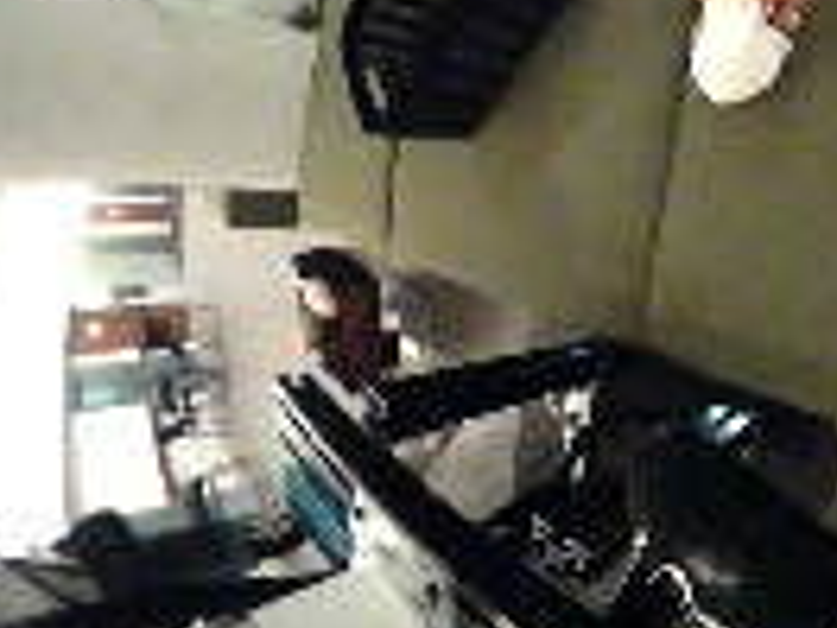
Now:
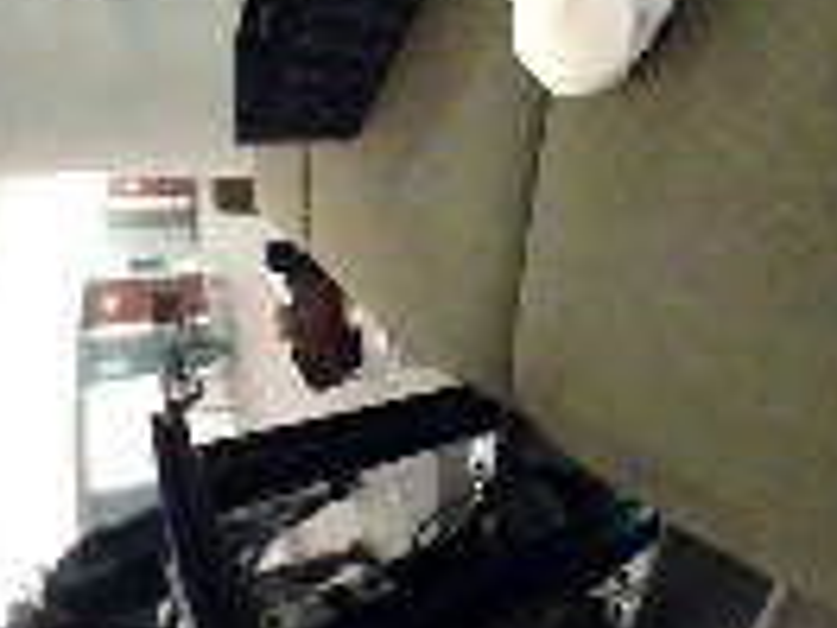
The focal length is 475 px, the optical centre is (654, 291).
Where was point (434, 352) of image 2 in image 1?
[563, 305]
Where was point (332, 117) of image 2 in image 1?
[456, 119]
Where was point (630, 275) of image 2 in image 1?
[757, 223]
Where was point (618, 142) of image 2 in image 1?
[744, 136]
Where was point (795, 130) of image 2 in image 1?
out of view
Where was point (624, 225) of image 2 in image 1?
[751, 190]
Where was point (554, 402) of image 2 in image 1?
[689, 325]
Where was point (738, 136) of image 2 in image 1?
[830, 131]
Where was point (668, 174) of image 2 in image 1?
[784, 156]
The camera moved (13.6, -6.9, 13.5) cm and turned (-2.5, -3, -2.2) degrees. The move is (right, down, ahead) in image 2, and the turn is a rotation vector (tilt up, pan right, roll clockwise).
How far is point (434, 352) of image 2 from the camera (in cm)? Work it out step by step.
Match in image 1: (563, 305)
Lens distortion: too large to triangulate
Depth ≈ 45.1 cm
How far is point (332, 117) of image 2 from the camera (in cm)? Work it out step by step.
Match in image 1: (456, 119)
Lens distortion: too large to triangulate
Depth ≈ 45.1 cm
